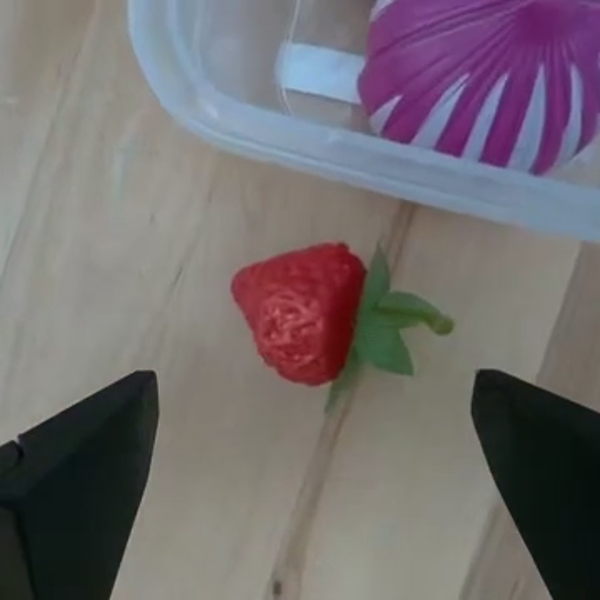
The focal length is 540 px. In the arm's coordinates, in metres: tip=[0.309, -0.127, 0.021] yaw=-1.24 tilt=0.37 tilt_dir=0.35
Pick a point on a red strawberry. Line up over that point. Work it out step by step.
Red strawberry: at (297, 290)
Going straight down, the gripper lands at: (317, 392)
Error right in the image ~ -0.004 m
Error up in the image ~ 0.022 m
Image right, in the arm's axes = (cos(yaw), sin(yaw)) = (cos(-1.24), sin(-1.24)) = (0.325, -0.946)
Image up, in the arm's axes = (-sin(yaw), cos(yaw)) = (0.946, 0.325)
Move = error right * image right + error up * image up = -0.004 * (0.325, -0.946) + 0.022 * (0.946, 0.325) = (0.020, 0.011) m
Goal = tip + move = (0.309, -0.127) + (0.020, 0.011) = (0.329, -0.116) m
Distance to move = sqrt(0.020**2 + 0.011**2) = 0.023 m
Lined up before moving (within 0.02 m)? 0.023 >= 0.02, so no
